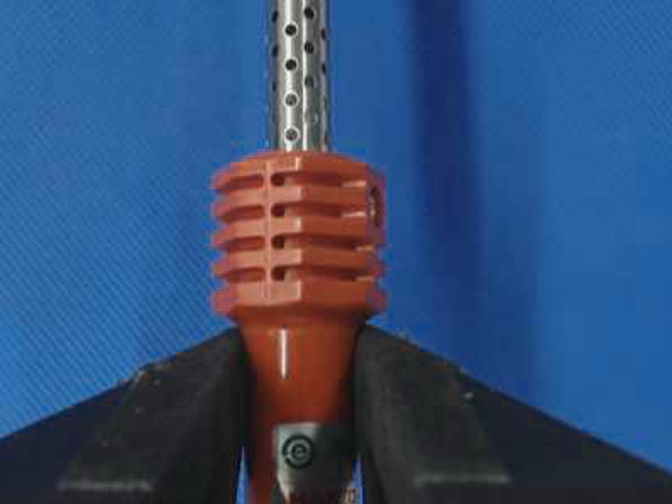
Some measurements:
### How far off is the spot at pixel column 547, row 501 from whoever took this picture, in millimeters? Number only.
83

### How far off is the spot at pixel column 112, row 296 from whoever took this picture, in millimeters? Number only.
206

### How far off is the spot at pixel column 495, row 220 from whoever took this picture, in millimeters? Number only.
211

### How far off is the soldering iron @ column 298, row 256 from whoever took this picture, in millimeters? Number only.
151

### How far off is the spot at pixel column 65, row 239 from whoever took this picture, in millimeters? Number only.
206

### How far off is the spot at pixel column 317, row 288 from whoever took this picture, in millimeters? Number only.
150

